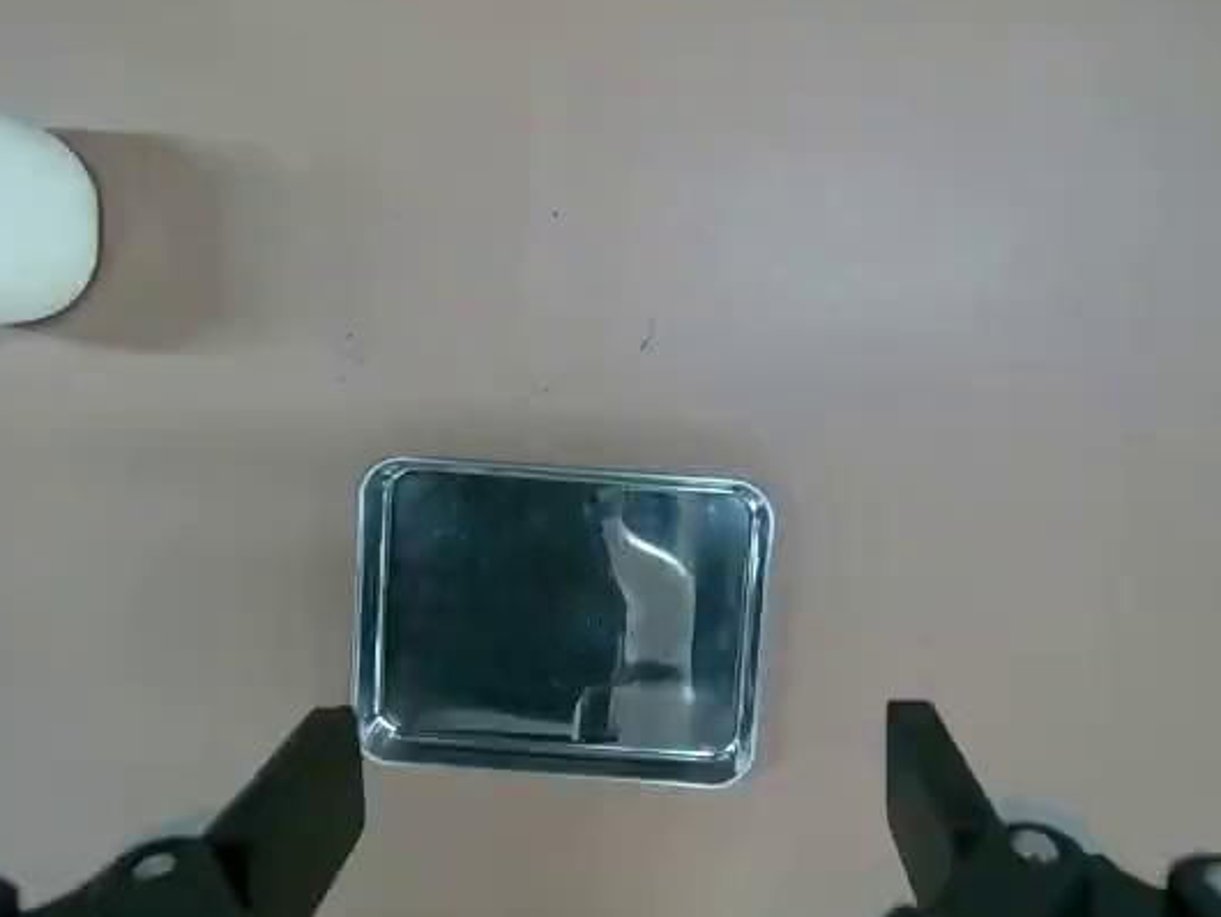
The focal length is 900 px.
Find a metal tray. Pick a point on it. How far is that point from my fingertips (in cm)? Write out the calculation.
Where the fingertips would meet: pixel (631, 708), depth ~ 15.6 cm
Metal tray: pixel (563, 616), depth ~ 58.0 cm
Ahead = object depth - fingertip depth = 58.0 - 15.6 = 42.4 cm
Right of the fingertips ~ -6.8 cm
Down from the fingertips ~ 8.9 cm
Total distance = sqrt(ahead**2 + right**2 + down**2) = sqrt(42.4**2 + (-6.8)**2 + 8.9**2) = 43.9 cm
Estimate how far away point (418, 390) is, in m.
0.579
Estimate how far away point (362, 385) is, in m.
0.579
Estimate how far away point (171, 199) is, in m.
0.571
